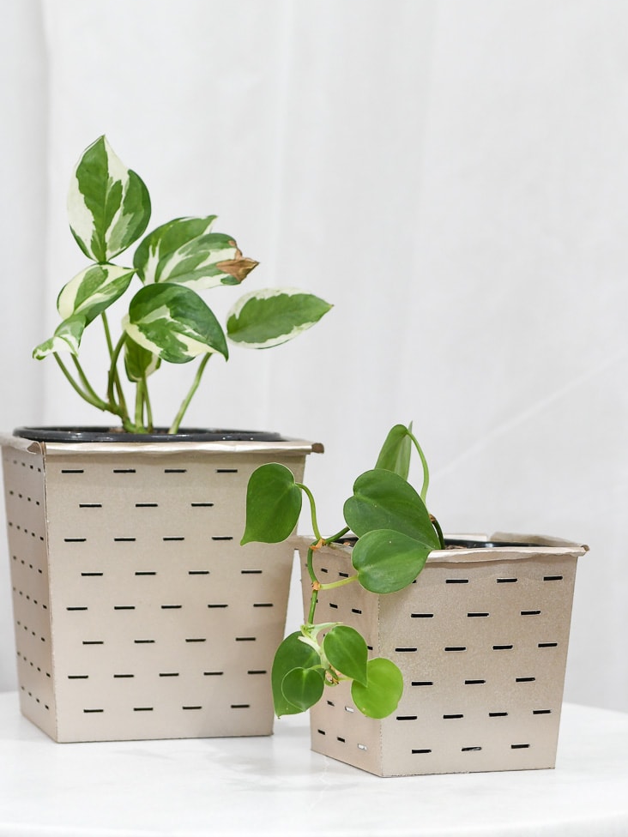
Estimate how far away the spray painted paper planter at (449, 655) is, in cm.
177.3
